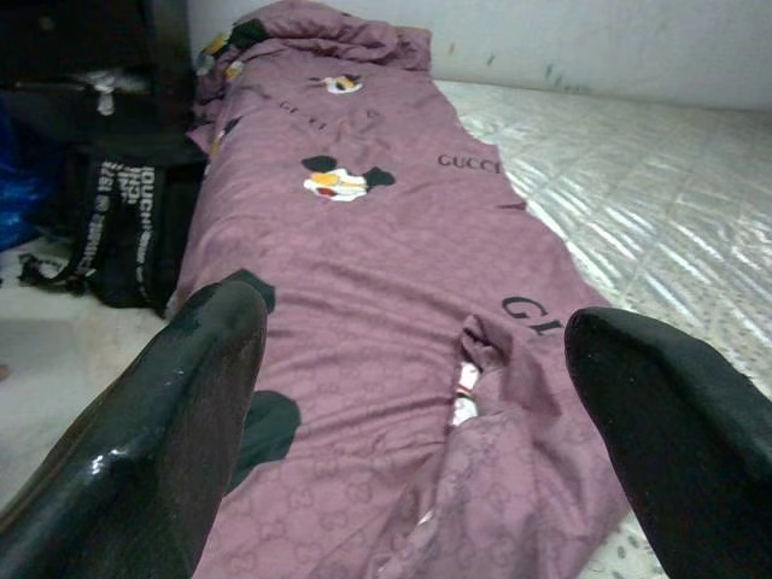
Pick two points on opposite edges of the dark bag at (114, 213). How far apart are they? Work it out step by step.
Physical size ~ 32.7 cm
Edge pixels: (94, 293), (134, 136)
Size in the image = sqrt((134 - 94)**2 + (293 - 136)**2) = 162 px
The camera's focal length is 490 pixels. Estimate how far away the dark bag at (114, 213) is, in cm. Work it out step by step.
Depth = focal length * physical size / size in the image = 490 * 32.7 / 162 = 98.9 cm
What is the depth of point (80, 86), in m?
0.906
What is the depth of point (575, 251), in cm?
65.4
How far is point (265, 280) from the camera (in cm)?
47.5
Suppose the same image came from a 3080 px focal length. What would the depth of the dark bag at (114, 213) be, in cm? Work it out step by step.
Depth = focal length * physical size / size in the image = 3080 * 32.7 / 162 = 621.7 cm
